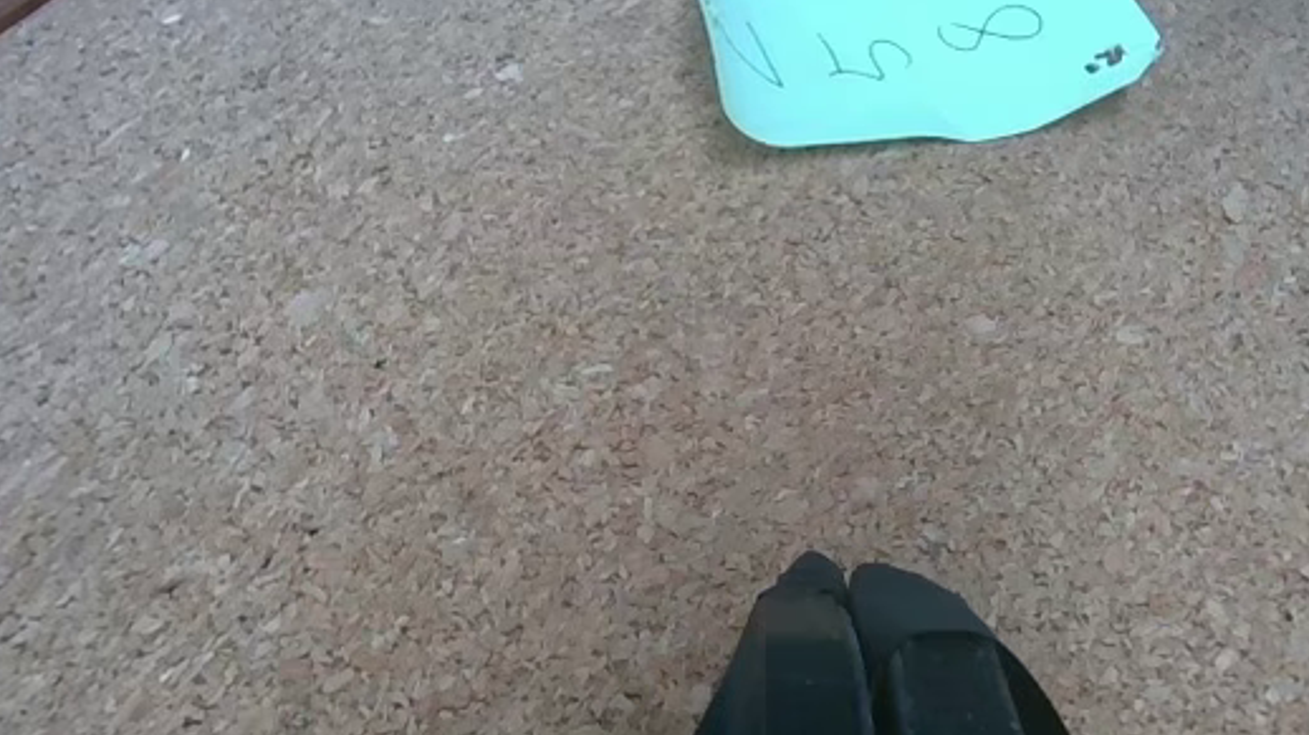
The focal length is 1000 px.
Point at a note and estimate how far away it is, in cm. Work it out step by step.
Position in the image: (916, 29)
Edge pixels: (705, 28), (1149, 21)
Span in the image = √((1149 - 705)² + (28 - 21)²) = 444 px
Real span ≈ 7.2 cm
Distance from the camera = focal length × real span / span in the image = 1000 × 7.2 / 444 = 16.2 cm
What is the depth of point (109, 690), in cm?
9.9
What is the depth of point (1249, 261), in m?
0.14
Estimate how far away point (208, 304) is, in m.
0.13
